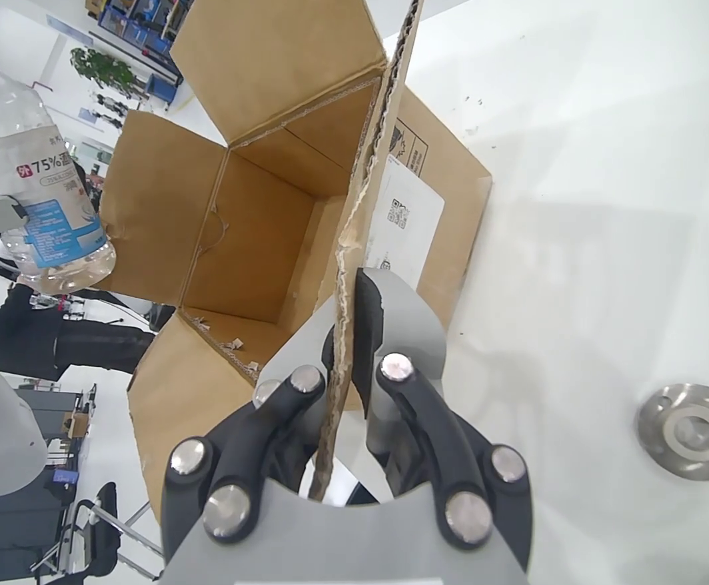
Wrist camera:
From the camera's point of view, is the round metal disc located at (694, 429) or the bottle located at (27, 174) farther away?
bottle
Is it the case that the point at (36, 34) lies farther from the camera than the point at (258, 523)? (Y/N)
Y
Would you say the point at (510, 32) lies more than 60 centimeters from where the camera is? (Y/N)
N
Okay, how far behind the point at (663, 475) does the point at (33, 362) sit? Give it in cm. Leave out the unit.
119.0
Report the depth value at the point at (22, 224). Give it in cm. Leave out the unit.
20.9
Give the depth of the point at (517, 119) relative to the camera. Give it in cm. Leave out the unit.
30.1
